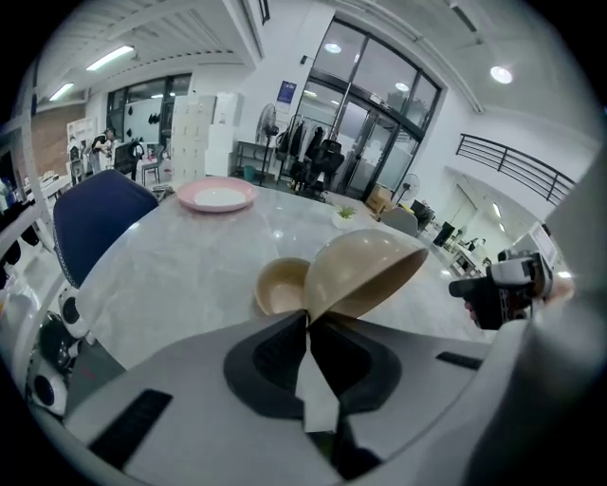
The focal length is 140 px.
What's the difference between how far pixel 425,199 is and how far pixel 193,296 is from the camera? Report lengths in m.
3.71 meters.
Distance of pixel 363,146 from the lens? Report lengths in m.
3.23 meters.
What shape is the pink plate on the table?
Round
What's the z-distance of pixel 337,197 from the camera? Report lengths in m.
3.61 meters.
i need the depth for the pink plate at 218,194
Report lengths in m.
0.41 meters.
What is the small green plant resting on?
The small green plant is on the pale table.
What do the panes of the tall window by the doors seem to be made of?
Glass
